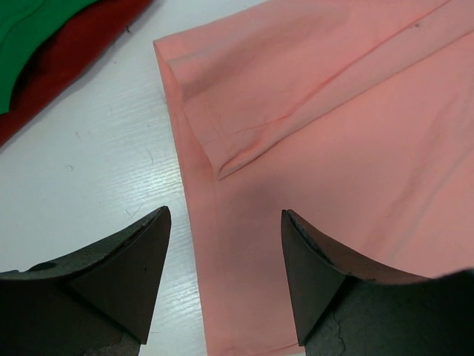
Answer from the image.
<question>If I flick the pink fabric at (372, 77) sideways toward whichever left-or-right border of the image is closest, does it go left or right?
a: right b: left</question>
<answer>a</answer>
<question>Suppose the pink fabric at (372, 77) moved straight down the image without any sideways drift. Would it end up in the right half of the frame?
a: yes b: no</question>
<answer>a</answer>
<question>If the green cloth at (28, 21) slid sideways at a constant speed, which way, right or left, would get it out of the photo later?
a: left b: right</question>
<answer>b</answer>
